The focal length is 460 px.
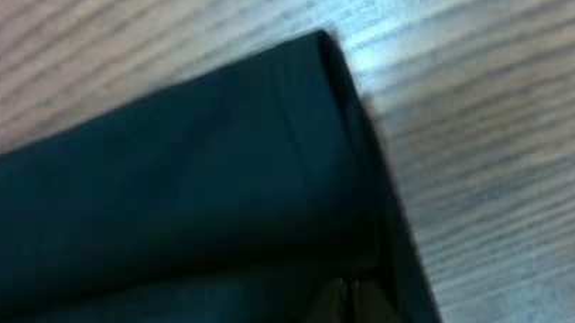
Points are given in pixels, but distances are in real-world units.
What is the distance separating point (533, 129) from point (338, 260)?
0.093 metres

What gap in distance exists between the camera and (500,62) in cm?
15.9

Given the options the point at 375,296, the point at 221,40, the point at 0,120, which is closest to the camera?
the point at 375,296

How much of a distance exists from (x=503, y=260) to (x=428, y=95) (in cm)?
7.3

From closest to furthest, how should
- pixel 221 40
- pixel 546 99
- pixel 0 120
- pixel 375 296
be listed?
pixel 375 296 < pixel 546 99 < pixel 221 40 < pixel 0 120

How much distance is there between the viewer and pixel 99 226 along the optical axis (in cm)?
21.5

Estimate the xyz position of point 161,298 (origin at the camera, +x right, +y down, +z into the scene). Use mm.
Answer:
(-55, 60, 215)

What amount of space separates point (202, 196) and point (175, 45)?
63mm

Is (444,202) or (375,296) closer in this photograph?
(375,296)

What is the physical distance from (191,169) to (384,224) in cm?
8.3

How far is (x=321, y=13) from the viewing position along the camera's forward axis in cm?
17.1

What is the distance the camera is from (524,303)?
0.583 feet

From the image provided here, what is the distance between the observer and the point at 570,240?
0.167 m

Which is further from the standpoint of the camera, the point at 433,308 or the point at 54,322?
the point at 54,322

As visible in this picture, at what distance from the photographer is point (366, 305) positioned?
0.254ft

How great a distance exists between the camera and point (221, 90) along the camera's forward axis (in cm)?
18.8

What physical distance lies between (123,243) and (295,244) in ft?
0.255

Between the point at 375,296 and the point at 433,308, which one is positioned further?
the point at 433,308

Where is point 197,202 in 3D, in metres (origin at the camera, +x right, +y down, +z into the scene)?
(-0.037, 0.017, 0.201)

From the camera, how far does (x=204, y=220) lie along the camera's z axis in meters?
0.203

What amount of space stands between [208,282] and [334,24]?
122mm

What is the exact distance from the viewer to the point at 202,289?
209 mm

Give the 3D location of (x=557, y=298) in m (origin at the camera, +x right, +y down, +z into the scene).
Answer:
(0.108, 0.055, 0.174)
